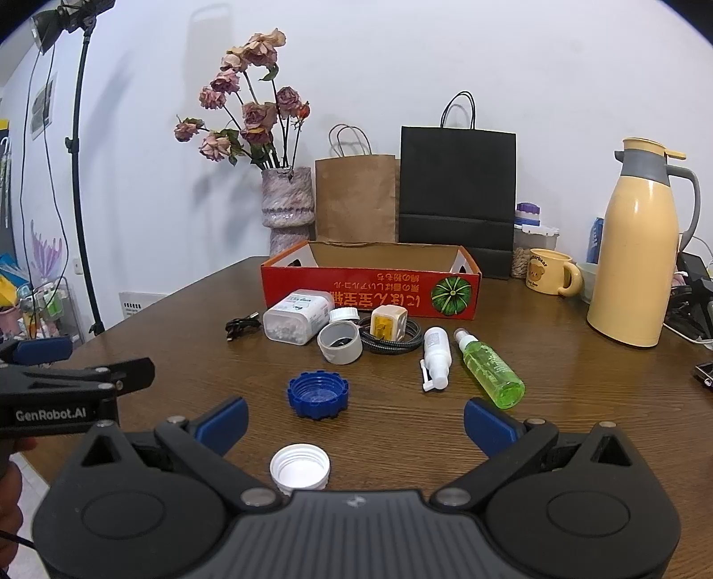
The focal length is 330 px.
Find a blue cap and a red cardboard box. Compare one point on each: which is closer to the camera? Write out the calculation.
Blue cap: pixel (317, 394), depth ≈ 30.1 cm
Red cardboard box: pixel (370, 292), depth ≈ 49.2 cm
Depths: 30.1 < 49.2
Answer: blue cap
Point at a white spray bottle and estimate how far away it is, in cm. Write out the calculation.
Location: (436, 352)
Edges: (422, 359), (452, 359)
Span in the image = 452 - 422 = 30 px
Physical span ≈ 3.2 cm
Depth = focal length · physical span / span in the image = 330 · 3.2 / 30 = 35.2 cm
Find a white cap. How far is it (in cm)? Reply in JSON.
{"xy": [300, 469], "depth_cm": 21.3}
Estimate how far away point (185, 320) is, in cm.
49.6
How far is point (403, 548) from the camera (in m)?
0.043
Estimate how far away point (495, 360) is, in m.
0.309
